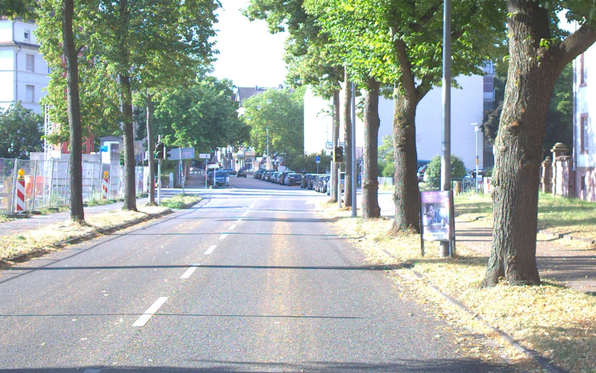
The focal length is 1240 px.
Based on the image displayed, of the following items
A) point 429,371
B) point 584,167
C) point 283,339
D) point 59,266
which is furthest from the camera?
point 584,167

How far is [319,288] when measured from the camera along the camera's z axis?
58.5 feet

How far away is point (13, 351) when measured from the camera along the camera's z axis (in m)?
11.5

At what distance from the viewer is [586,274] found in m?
19.2

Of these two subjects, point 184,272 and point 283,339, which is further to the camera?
point 184,272

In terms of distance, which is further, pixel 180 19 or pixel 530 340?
pixel 180 19

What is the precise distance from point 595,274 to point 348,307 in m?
5.57

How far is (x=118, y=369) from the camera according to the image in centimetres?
1010

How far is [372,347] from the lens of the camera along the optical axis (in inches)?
452

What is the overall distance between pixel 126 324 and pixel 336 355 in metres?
3.23

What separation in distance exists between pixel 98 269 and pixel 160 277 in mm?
2588

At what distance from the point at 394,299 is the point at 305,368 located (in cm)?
616

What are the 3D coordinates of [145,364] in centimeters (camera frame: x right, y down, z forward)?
(-127, 147, 1038)

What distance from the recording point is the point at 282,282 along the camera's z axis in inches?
741

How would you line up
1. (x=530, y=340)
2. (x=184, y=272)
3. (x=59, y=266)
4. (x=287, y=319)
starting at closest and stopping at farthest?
1. (x=530, y=340)
2. (x=287, y=319)
3. (x=184, y=272)
4. (x=59, y=266)

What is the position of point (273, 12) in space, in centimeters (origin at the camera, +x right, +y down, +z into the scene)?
(-100, -703, 5049)

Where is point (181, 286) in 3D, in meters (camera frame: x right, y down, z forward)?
(-1.71, 1.45, 18.20)

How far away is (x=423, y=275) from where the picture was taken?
19626 mm

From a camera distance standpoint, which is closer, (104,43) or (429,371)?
(429,371)

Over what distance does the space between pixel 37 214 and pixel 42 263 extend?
18.7 metres

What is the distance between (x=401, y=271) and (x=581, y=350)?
11.0 meters

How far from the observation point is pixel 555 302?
554 inches

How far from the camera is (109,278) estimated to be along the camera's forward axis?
65.4ft
